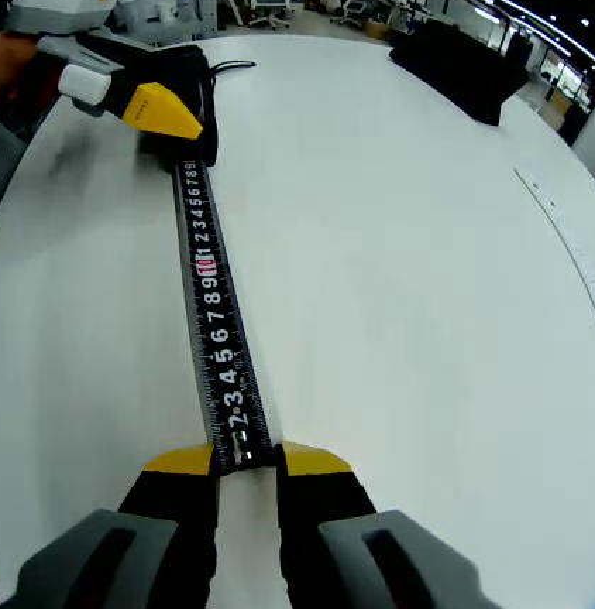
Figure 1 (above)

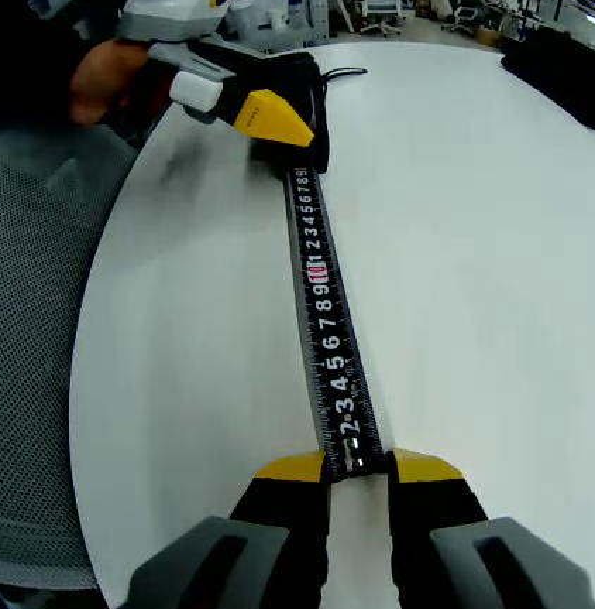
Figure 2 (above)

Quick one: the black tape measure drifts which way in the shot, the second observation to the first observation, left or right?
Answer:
Left
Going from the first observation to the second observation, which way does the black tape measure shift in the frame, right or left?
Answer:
Right
